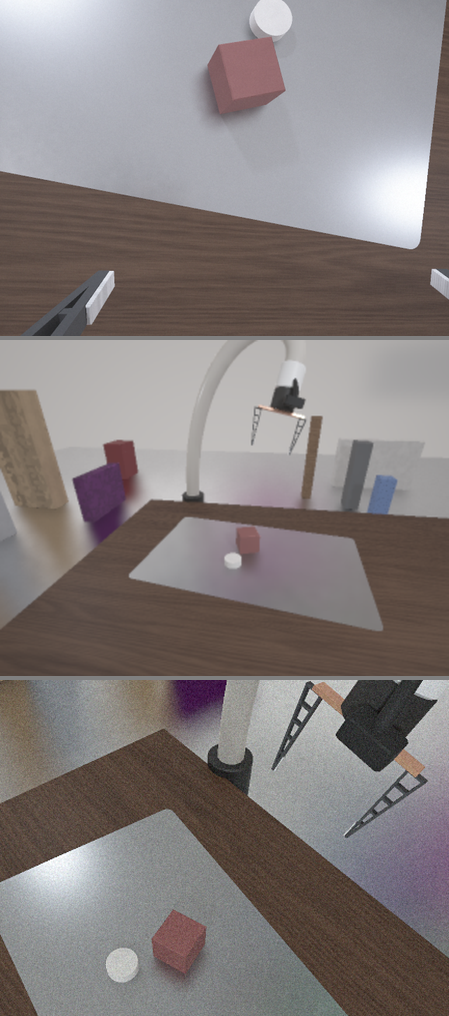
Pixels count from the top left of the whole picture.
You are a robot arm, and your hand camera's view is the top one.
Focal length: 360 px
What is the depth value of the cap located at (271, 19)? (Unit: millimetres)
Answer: 376 mm
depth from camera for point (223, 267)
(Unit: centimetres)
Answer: 35.8 cm
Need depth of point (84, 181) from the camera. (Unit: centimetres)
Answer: 33.3 cm
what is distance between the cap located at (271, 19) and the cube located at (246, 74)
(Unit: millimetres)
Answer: 93 mm
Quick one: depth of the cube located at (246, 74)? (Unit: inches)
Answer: 12.8 in
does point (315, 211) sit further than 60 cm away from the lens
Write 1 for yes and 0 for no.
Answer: 0
